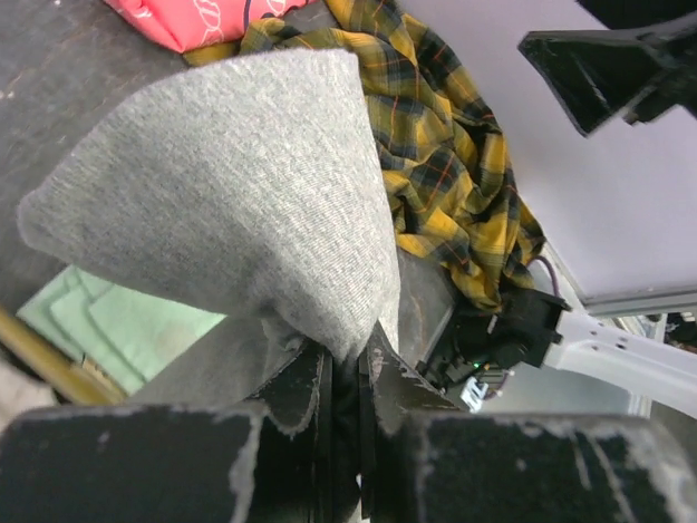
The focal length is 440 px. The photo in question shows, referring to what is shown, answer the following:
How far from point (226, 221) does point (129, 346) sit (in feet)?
1.026

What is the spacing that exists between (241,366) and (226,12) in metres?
0.435

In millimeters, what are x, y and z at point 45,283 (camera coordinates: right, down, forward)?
(-246, 18, 352)

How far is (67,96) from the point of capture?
1.272ft

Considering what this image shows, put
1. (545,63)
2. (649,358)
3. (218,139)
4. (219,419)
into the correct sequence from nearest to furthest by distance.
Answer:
(219,419) → (218,139) → (545,63) → (649,358)

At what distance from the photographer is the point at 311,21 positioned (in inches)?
22.73

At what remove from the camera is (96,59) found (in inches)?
16.06

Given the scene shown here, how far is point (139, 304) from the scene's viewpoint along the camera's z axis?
376 millimetres

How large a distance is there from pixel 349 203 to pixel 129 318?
1.059 feet

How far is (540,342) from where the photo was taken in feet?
1.610

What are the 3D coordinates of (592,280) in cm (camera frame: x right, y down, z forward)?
(46.2, 3.6, 81.2)

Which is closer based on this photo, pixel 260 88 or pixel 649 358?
pixel 260 88

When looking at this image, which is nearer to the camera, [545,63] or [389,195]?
[545,63]

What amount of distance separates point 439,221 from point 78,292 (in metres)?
0.417

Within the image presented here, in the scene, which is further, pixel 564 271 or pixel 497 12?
pixel 564 271

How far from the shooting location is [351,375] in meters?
0.112

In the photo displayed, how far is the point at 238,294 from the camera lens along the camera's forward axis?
11.7cm

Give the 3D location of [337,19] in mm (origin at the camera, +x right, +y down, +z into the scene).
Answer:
(-16, -336, 601)

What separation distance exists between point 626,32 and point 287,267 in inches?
10.62

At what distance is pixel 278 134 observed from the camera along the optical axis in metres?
0.100

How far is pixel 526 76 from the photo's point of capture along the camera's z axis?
63.3 cm

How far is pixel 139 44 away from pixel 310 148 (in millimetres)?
432

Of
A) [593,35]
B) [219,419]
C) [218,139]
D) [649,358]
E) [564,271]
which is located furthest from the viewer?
[564,271]
